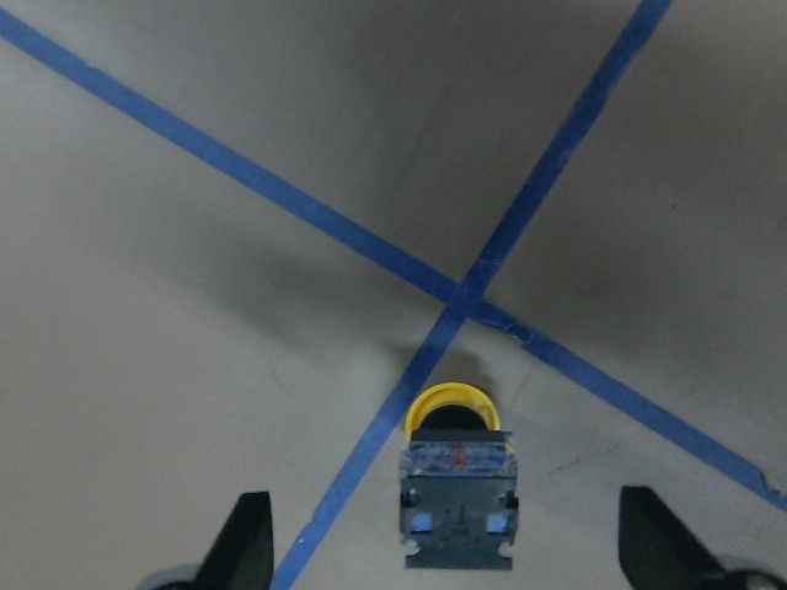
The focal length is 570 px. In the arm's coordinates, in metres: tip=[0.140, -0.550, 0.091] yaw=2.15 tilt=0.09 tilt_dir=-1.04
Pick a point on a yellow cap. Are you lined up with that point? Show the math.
Yellow cap: at (446, 393)
Where the gripper would land: (442, 481)
Error right in the picture ~ 0.000 m
Error up in the picture ~ 0.009 m
Picture right, in the arm's axes = (cos(yaw), sin(yaw)) = (cos(2.15), sin(2.15)) = (-0.547, 0.837)
Picture up, in the arm's axes = (-sin(yaw), cos(yaw)) = (-0.837, -0.547)
Move = error right * picture right + error up * picture up = 0.000 * (-0.547, 0.837) + 0.009 * (-0.837, -0.547) = (-0.008, -0.005) m
New position = tip + move = (0.140, -0.550) + (-0.008, -0.005) = (0.132, -0.555) m
Length of the move = sqrt((-0.008)**2 + (-0.005)**2) = 0.009 m
Lined up (within 0.02 m)? 0.009 < 0.02, so yes
